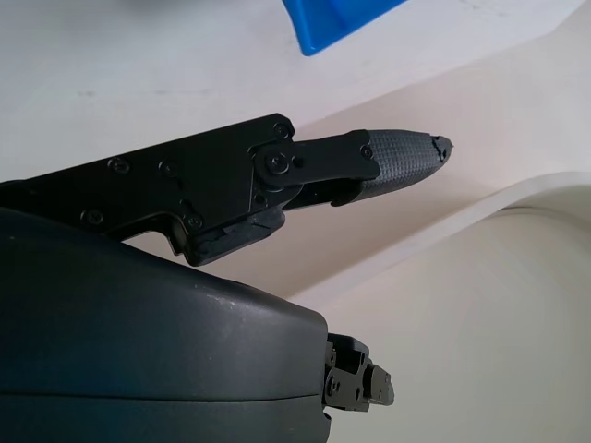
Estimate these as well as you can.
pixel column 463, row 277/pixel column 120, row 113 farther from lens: Pixel column 463, row 277
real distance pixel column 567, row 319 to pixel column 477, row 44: 53 centimeters
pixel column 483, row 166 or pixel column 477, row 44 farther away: Pixel column 483, row 166
